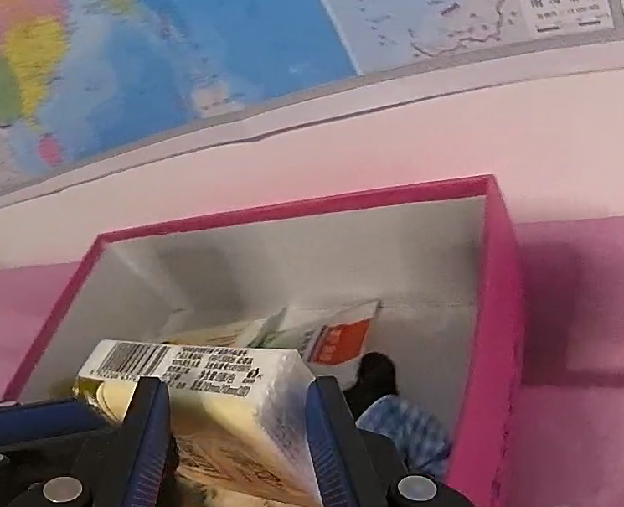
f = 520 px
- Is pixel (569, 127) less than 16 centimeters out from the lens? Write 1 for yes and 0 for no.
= 0
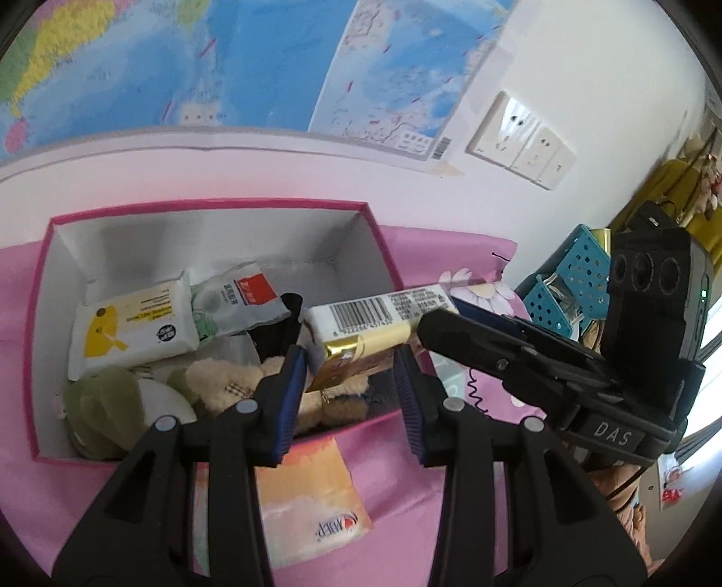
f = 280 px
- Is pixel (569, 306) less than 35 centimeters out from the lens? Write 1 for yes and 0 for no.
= 0
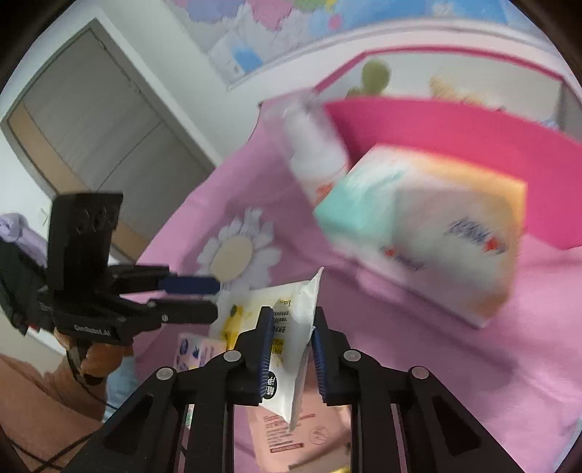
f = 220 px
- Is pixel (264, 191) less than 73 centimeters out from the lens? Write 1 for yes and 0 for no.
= 1
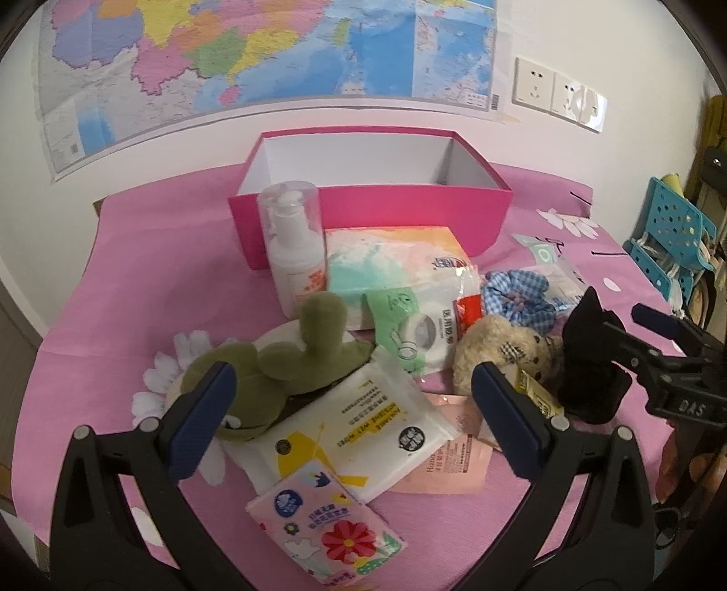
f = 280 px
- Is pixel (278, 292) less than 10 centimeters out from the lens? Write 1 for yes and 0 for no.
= 0
